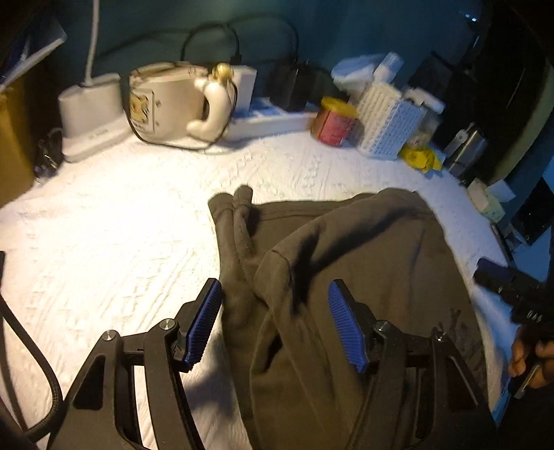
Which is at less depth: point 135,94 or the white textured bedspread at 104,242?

the white textured bedspread at 104,242

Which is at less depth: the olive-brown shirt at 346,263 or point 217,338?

point 217,338

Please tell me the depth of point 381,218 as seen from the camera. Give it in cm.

16.8 cm

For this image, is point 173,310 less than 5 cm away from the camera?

no

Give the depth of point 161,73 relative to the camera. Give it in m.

0.158 m

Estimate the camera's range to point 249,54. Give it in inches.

7.9 in

